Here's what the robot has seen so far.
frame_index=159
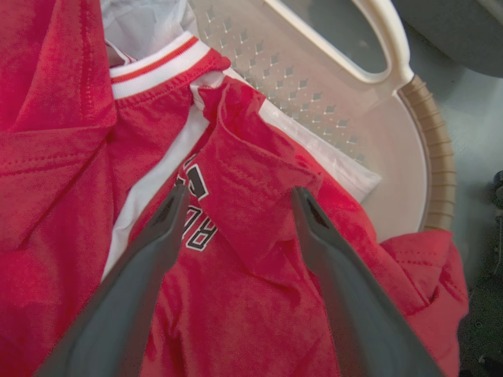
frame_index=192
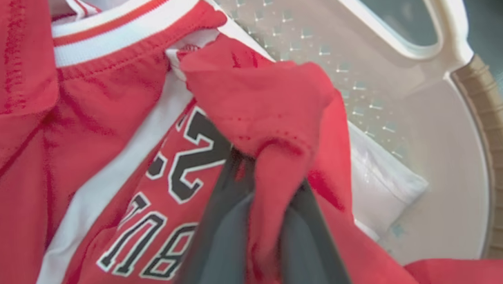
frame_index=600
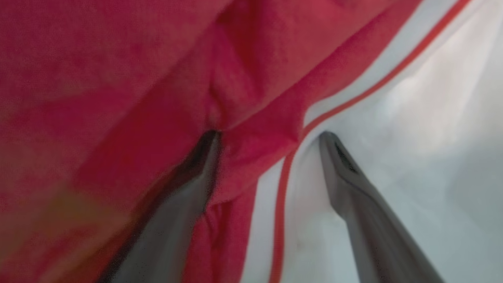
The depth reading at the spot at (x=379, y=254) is 6.3 cm.
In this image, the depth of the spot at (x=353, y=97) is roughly 9.3 cm.
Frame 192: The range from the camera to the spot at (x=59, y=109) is 13.7 cm.
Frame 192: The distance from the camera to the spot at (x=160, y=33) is 14.1 cm.
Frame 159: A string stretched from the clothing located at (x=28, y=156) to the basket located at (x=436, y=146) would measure 19.1 cm.
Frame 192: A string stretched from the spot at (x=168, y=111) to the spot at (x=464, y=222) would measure 13.1 cm.
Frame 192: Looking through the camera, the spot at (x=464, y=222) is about 12.8 cm away.
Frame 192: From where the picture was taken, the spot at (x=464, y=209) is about 12.9 cm away.
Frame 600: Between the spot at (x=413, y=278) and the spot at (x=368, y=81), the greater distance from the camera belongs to the spot at (x=368, y=81).
